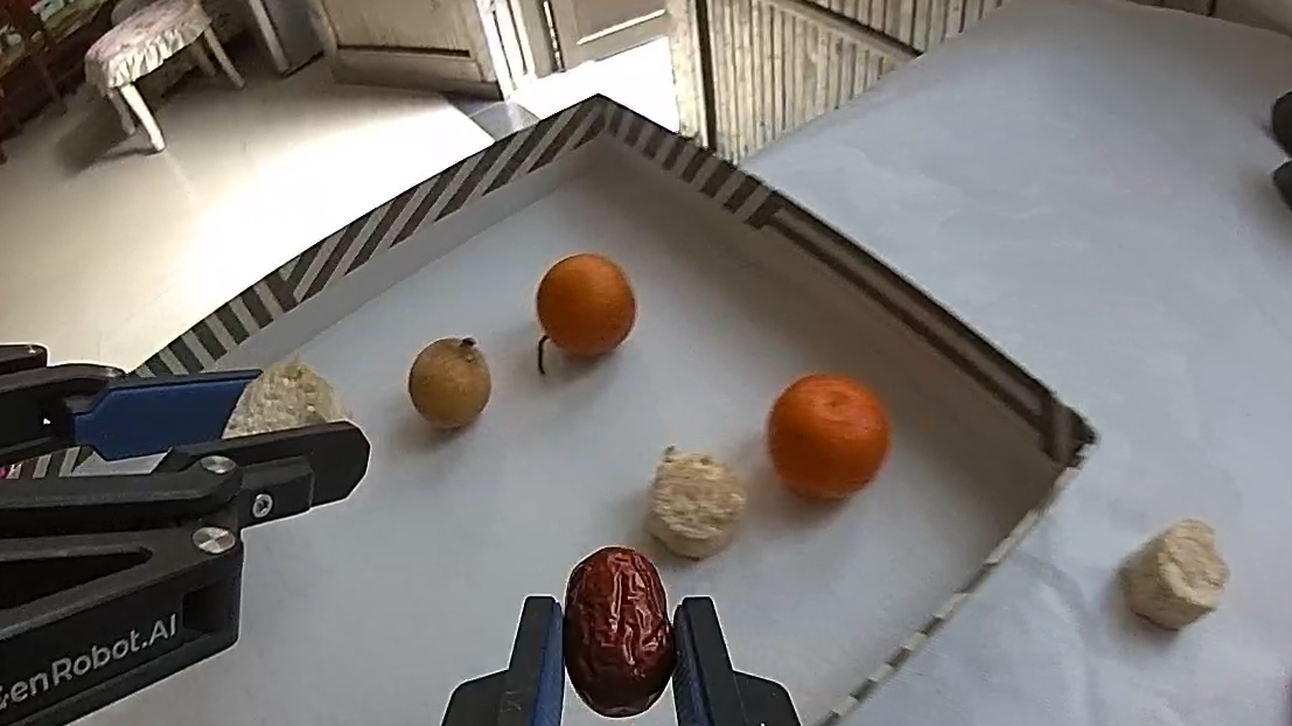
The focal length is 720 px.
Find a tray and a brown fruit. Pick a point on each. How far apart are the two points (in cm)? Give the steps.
Tray: pixel (386, 598), depth ≈ 19.7 cm
Brown fruit: pixel (620, 640), depth ≈ 11.2 cm
Offset in the image plane ≈ 6.6 cm
Depth offset = 19.7 - 11.2 = 8.5 cm
Total distance = √(offset in the image plane² + depth offset²) = √(6.6² + 8.5²) = 10.8 cm
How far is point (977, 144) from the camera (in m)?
0.273
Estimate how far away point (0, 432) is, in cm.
12.0
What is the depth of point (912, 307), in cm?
19.0
